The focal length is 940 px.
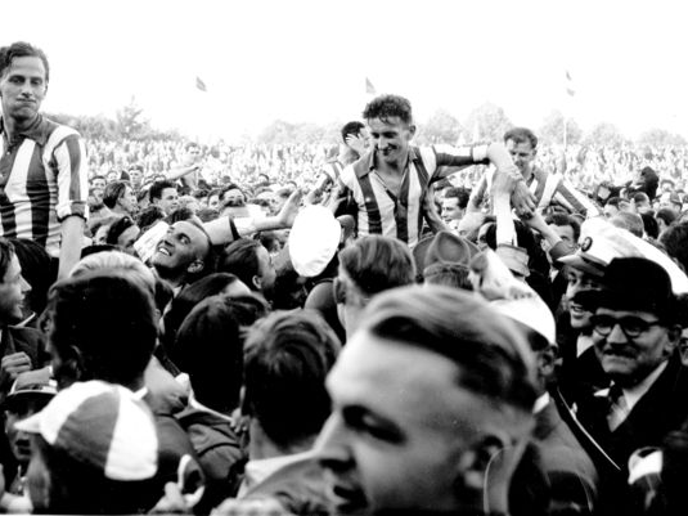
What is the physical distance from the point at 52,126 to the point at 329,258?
1.22 m

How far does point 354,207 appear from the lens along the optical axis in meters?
4.76

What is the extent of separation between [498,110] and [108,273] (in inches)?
72.7

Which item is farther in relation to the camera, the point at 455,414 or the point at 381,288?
the point at 381,288

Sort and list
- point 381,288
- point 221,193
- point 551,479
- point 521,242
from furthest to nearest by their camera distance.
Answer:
point 221,193 → point 521,242 → point 381,288 → point 551,479

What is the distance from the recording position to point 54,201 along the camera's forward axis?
12.7 feet

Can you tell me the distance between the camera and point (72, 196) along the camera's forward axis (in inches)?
146

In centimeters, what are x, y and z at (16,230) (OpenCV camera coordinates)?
(-135, -11, 383)

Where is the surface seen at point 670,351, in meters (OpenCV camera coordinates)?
(0.72, 0.21, 2.11)

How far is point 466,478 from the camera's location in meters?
1.10

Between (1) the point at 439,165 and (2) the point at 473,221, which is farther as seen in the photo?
(2) the point at 473,221

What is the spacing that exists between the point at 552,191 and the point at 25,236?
406 centimetres

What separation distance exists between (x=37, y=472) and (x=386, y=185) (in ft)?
10.3

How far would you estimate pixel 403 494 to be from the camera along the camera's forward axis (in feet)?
3.58

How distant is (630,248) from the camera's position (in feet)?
8.73

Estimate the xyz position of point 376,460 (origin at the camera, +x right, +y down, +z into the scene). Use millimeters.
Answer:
(37, 234, 1093)

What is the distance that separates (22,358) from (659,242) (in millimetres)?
2563

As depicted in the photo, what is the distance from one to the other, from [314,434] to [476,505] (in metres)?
0.52

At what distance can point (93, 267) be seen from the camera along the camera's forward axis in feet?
9.42

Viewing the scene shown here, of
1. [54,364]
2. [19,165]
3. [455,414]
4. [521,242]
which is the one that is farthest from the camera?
[521,242]

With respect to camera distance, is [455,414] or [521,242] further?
[521,242]

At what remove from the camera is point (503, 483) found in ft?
3.84

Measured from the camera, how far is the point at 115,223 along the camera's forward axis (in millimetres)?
5281
